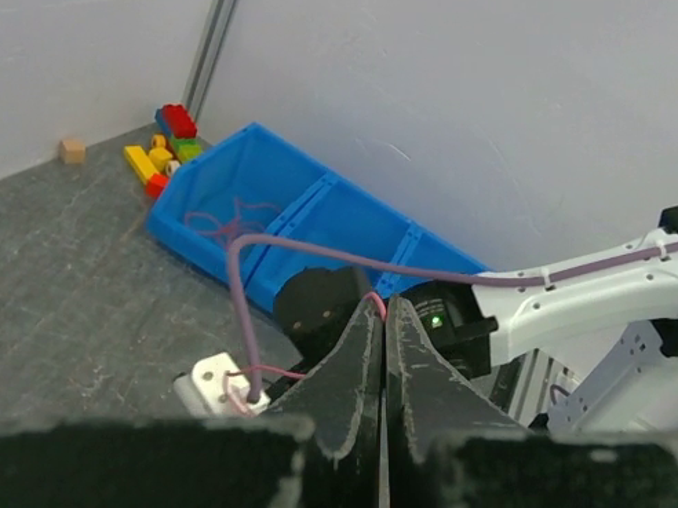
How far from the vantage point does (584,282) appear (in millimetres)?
451

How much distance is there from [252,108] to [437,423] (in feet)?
3.348

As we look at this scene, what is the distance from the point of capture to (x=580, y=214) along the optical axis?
87.2cm

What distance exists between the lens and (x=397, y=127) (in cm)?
94.1

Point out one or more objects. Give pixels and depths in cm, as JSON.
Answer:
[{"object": "bin", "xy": [269, 198], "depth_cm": 98.2}]

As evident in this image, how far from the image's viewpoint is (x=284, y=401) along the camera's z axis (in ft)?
0.293

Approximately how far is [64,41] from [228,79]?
1.067 ft

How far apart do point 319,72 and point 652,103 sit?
0.505 meters

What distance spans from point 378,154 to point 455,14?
0.838 feet

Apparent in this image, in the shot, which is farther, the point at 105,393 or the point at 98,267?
the point at 98,267

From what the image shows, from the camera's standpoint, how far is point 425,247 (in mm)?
922

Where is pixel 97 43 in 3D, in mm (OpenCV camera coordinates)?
(-316, -278, 799)

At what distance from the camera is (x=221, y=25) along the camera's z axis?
0.981 m

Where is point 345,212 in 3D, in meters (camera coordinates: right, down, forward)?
(0.012, -0.066, 0.946)

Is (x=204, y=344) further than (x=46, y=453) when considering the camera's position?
Yes

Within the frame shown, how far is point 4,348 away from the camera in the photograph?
64.4cm

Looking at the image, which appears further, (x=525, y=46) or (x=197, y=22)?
(x=197, y=22)

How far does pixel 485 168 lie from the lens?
90.7cm
